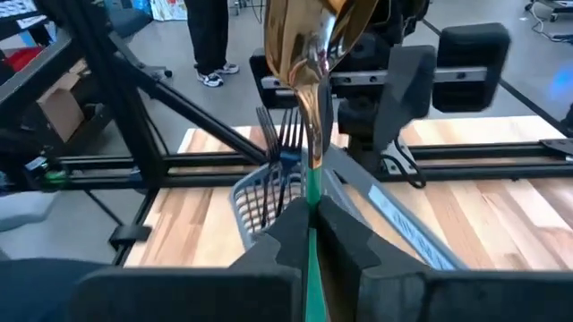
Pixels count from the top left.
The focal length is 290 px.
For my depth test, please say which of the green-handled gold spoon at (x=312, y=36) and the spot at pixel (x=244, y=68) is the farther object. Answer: the spot at pixel (x=244, y=68)
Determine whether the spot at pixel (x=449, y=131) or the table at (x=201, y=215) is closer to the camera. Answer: the table at (x=201, y=215)
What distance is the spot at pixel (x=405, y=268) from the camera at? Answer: 0.059 m
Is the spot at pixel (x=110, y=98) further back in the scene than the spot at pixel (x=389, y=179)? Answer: no
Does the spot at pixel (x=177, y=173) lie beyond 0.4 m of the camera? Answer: yes
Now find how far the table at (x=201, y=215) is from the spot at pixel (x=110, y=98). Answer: 0.213 m
